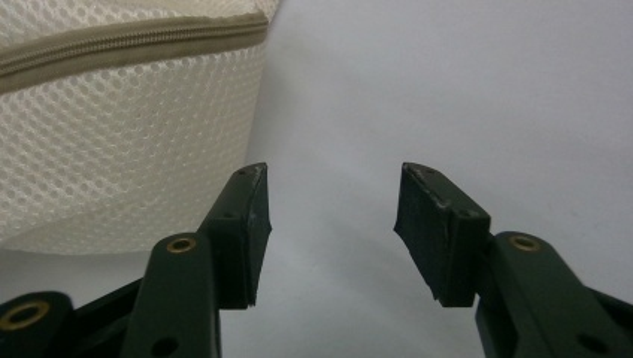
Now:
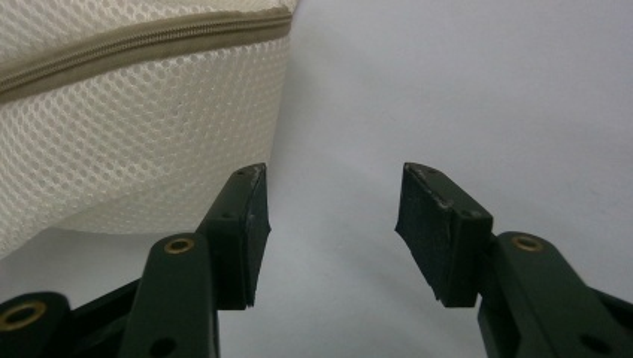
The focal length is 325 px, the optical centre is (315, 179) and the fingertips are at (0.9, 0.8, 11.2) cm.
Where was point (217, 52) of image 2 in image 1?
[182, 60]
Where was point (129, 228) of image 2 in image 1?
[83, 249]
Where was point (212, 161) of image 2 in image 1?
[176, 178]
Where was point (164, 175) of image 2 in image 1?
[122, 193]
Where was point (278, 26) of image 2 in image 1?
[251, 33]
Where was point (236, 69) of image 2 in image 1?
[203, 79]
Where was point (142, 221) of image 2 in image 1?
[98, 241]
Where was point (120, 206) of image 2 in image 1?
[73, 225]
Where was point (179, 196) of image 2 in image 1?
[140, 215]
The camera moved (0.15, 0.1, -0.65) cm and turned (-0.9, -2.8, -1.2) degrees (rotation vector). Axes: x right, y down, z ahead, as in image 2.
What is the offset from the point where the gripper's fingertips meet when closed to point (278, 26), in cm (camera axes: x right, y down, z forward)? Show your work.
Same point in image 1: (251, 33)
Lens distortion: small
Without the rotation = (251, 33) rotated by (0.9, 2.8, 1.2) degrees = (270, 27)
Disparity in x = 270 - 278 = -8 px, too small to triangulate
Depth by eye ≈ 13.7 cm
Right of the camera = (x - centre x) * depth / focal length = (278 - 315) * 13.7 / 325 = -1.6 cm
Down from the camera = (y - centre y) * depth / focal length = (26 - 179) * 13.7 / 325 = -6.4 cm
Offset = (right, down, depth) - fingertips = (-1.6, -6.4, 13.7) - (0.9, 0.8, 11.2) = (-2.5, -7.2, 2.5) cm
Would the fingertips close on that exact spot? no
